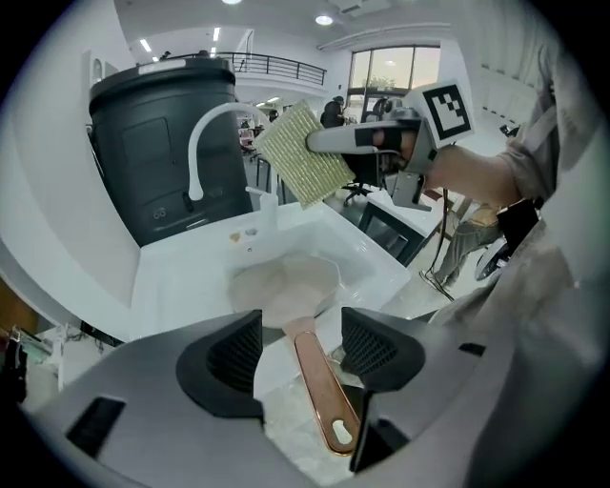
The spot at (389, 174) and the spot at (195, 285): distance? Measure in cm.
50.5

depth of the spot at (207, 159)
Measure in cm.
41.5

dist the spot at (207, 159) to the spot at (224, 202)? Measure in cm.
18.9

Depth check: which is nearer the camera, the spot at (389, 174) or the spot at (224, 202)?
spot at (389, 174)

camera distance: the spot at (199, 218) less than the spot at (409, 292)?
yes

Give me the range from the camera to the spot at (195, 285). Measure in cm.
34.7

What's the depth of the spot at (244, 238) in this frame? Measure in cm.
43.6

